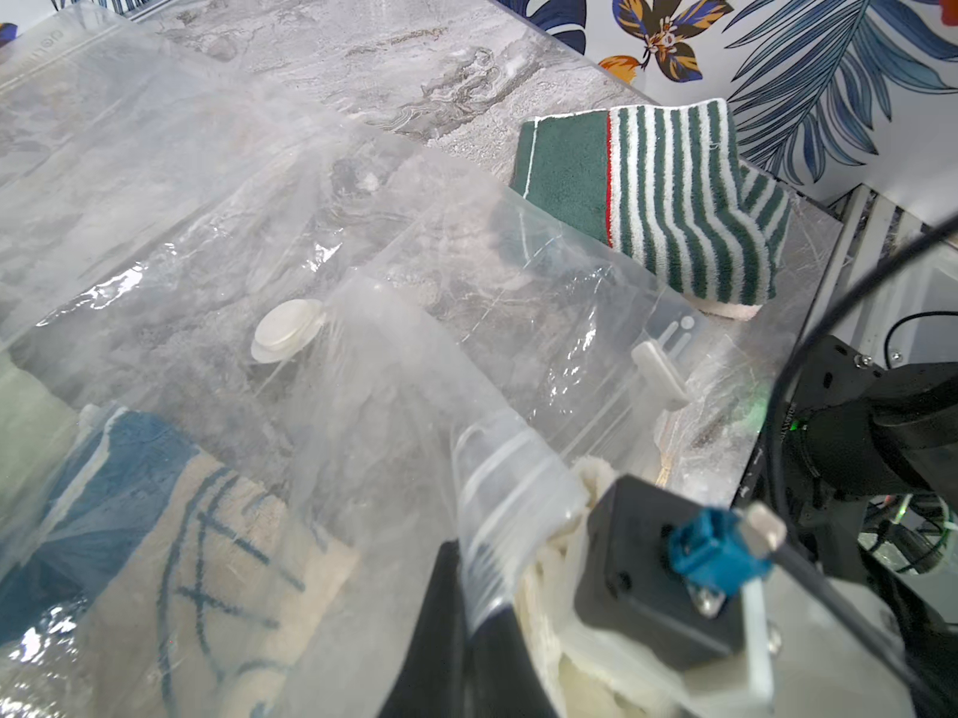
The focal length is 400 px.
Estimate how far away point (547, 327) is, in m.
0.344
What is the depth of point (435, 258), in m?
0.358
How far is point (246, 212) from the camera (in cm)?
35.4
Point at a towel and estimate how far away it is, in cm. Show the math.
Position in the image: (636, 173)
Edge pixels: (568, 114), (780, 248)
Size in the image = √((780 - 568)² + (248 - 114)²) = 251 px
Actual size ≈ 22.3 cm
Distance = focal length · actual size / size in the image = 400 · 22.3 / 251 = 35.5 cm
